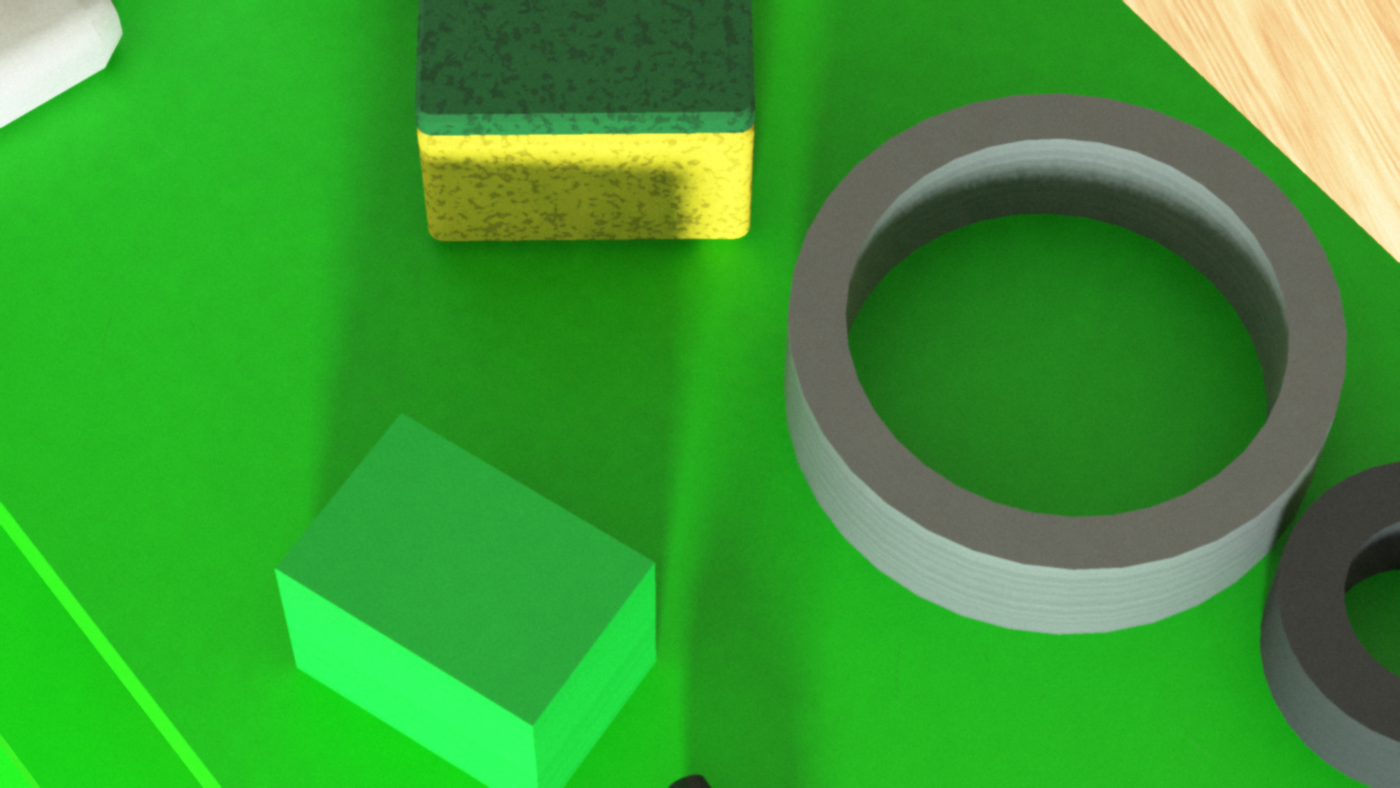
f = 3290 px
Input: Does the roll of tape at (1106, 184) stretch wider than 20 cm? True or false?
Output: false
